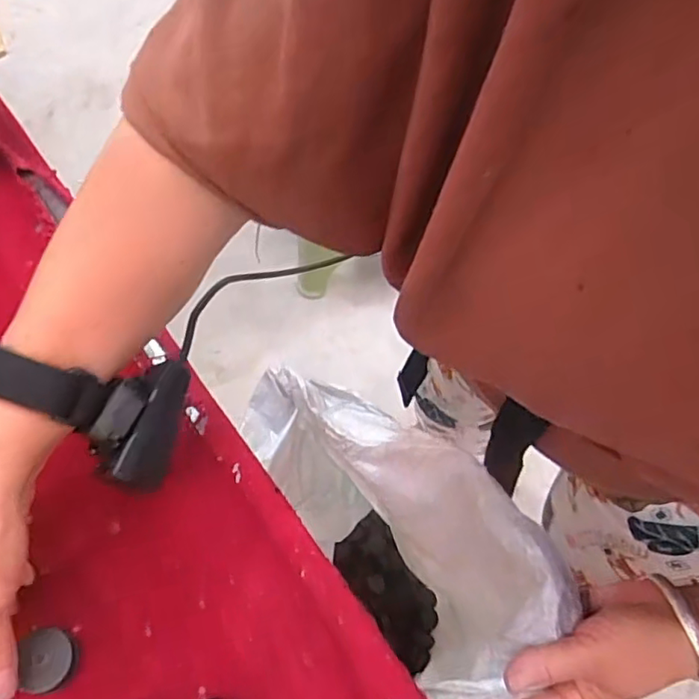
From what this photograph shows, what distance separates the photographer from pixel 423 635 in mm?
879

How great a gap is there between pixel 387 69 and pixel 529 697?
13.10 inches

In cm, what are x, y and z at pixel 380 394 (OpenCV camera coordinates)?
(6.1, 10.0, 124.8)

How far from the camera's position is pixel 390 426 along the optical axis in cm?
49.7

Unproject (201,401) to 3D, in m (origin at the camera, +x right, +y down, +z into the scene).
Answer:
(-0.101, 0.036, 0.383)

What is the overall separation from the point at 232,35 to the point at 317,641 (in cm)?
29.3

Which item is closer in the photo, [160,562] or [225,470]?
[160,562]

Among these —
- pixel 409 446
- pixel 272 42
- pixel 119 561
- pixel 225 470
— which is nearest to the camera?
pixel 272 42

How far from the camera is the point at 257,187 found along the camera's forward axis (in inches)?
10.60

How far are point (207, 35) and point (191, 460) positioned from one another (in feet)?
0.780

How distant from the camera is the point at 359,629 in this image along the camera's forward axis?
1.036ft

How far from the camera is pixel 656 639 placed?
32.0 centimetres

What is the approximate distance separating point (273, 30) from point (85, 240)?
125mm

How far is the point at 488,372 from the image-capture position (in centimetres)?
30.8

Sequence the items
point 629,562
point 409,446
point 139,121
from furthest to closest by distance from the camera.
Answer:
1. point 629,562
2. point 409,446
3. point 139,121

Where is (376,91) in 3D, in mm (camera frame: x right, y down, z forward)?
(8, -92, 224)

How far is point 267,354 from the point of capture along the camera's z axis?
1.287 meters

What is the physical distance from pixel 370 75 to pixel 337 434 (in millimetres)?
322

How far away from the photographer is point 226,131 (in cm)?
24.4

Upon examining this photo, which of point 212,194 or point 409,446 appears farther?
point 409,446

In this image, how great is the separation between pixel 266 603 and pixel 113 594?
91 mm

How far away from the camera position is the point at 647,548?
0.494 metres

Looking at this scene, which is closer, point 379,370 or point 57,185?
point 57,185
